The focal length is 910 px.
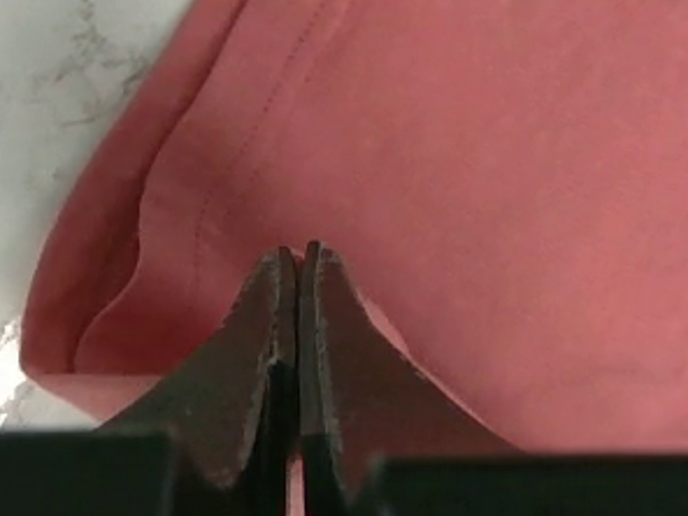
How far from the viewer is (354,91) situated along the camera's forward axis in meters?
0.211

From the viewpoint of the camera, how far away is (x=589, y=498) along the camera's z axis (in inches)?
1.33

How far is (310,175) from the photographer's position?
0.692ft

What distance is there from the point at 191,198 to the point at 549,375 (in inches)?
4.82

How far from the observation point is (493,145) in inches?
9.27

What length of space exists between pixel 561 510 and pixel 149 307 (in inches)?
6.63

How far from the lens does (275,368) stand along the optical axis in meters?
0.097

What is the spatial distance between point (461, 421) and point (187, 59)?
128 mm

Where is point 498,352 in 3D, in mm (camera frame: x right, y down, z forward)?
(42, 25, 253)

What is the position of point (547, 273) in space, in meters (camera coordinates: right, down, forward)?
(0.056, 0.004, 0.255)

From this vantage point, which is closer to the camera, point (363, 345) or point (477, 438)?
point (477, 438)

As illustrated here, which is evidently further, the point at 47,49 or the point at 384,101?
the point at 384,101

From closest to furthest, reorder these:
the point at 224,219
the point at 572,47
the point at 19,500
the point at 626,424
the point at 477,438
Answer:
the point at 19,500 < the point at 477,438 < the point at 224,219 < the point at 572,47 < the point at 626,424

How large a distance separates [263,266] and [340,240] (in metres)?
0.087

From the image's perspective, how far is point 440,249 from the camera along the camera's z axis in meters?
0.235

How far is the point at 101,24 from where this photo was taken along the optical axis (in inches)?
7.07

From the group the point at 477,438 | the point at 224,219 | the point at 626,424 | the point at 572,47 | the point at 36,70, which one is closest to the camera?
the point at 477,438

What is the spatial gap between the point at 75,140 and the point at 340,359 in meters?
0.107

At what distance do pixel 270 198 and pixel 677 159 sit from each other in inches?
5.18

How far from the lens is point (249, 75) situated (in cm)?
19.7

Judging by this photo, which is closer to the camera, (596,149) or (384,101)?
(384,101)

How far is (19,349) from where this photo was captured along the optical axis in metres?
0.187

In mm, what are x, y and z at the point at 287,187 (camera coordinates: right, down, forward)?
(-13, -17, 209)
